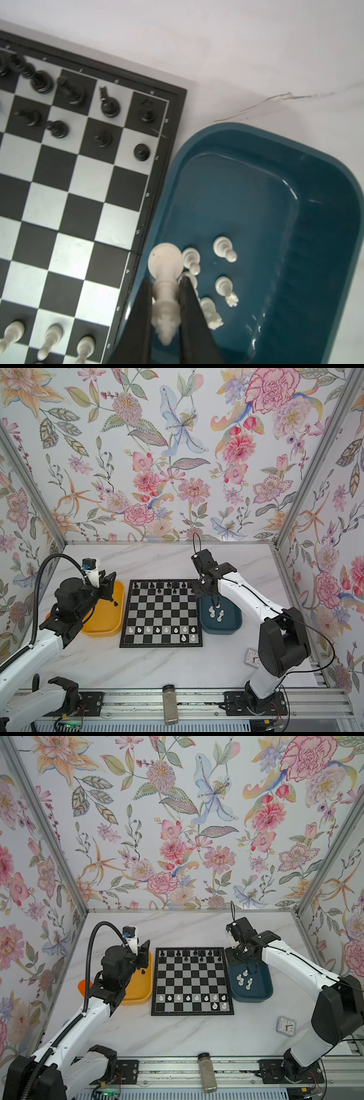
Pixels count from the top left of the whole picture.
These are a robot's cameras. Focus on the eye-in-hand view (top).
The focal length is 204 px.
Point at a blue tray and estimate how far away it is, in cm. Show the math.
Pixel: (327, 176)
Edge pixels: (153, 219), (352, 278)
Apparent span = √((352 − 153)² + (278 − 219)²) = 208 px
True span ≈ 16.5 cm
Depth = focal length × true span ÷ apparent span = 204 × 16.5 ÷ 208 = 16.2 cm
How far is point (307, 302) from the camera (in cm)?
18.7
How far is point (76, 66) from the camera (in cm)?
19.7
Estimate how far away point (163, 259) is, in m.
0.109
